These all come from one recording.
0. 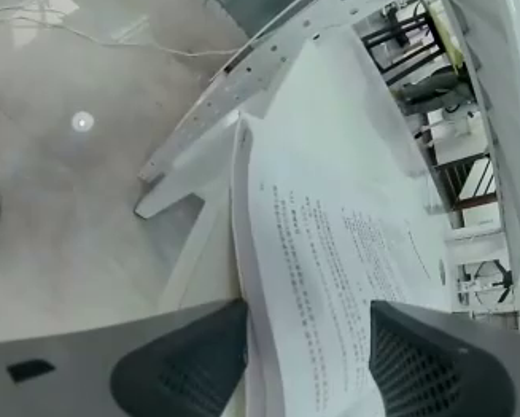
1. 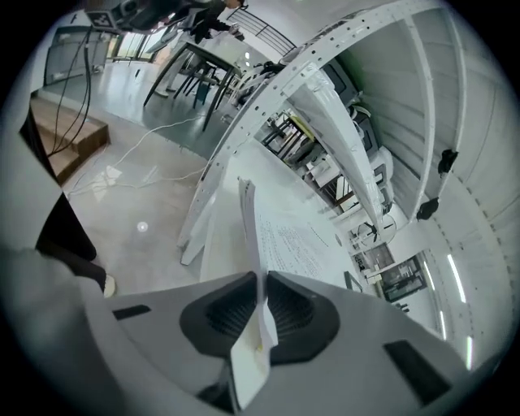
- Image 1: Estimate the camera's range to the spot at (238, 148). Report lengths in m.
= 0.306
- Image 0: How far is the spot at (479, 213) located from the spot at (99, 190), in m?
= 4.967
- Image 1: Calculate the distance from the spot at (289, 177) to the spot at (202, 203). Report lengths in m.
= 0.704
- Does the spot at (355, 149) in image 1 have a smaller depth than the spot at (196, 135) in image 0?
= yes
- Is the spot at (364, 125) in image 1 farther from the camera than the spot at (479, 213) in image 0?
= no
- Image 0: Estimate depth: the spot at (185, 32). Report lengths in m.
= 0.834
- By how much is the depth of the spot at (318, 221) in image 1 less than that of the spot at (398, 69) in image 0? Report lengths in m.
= 1.373
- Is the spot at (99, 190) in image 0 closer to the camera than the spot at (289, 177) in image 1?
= yes
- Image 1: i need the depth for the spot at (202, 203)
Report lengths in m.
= 0.427
